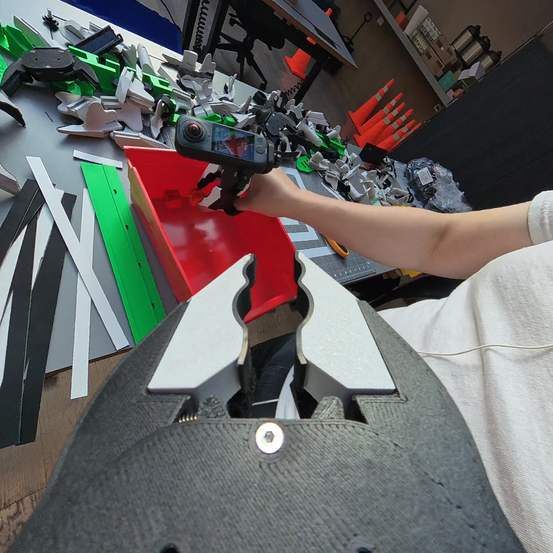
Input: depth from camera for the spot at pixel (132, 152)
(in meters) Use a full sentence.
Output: Measured from the camera, the spot at pixel (132, 152) is 0.331 m away.
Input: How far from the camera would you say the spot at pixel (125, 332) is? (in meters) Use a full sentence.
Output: The range from the camera to the spot at pixel (125, 332) is 0.324 m.
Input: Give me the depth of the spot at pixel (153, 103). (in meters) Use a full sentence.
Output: Looking through the camera, the spot at pixel (153, 103) is about 0.466 m away.
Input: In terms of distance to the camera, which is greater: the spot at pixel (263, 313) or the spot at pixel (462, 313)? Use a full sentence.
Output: Of the spot at pixel (263, 313) and the spot at pixel (462, 313), the more remote from the camera is the spot at pixel (263, 313).
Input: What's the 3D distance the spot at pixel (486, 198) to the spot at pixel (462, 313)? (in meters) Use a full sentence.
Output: The actual distance between the spot at pixel (486, 198) and the spot at pixel (462, 313) is close to 3.158 m.
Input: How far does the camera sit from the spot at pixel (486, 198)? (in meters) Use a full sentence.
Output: The camera sees the spot at pixel (486, 198) at a depth of 2.498 m.
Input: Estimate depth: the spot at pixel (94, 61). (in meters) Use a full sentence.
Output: From where the picture was taken, the spot at pixel (94, 61) is about 0.430 m away.
